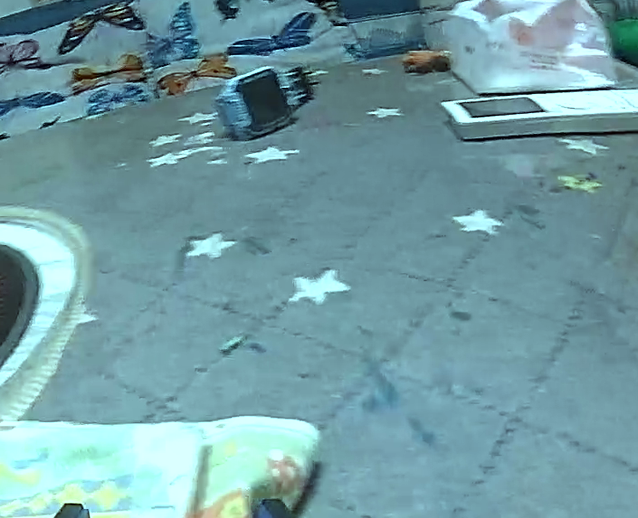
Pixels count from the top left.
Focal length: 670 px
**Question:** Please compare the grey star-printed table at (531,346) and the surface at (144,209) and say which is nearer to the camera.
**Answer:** the grey star-printed table at (531,346)

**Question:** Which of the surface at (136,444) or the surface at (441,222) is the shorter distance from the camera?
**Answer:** the surface at (136,444)

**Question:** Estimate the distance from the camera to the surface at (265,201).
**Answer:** 14.0 inches

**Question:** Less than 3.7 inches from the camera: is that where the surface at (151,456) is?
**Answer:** no

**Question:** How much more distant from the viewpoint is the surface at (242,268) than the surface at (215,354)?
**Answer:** 2.2 inches

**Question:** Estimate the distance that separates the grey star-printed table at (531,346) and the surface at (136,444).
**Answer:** 5.4 inches

